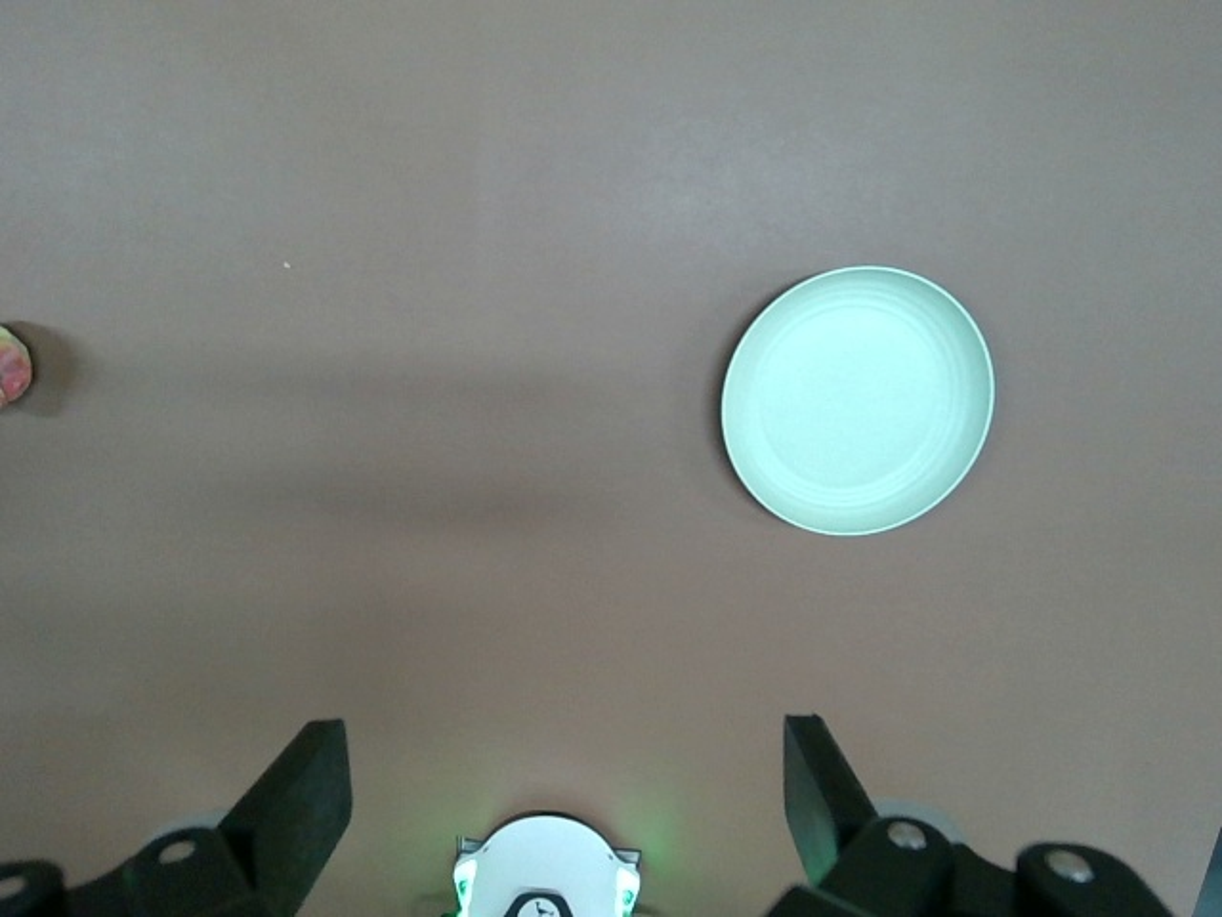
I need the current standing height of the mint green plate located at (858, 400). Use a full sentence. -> As it sits, the mint green plate located at (858, 400) is 1.9 centimeters tall.
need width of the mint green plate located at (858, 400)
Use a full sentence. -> Edge to edge, the mint green plate located at (858, 400) spans 22.4 centimeters.
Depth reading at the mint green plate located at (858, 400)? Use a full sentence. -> The picture puts the mint green plate located at (858, 400) at a depth of 62.1 centimeters.
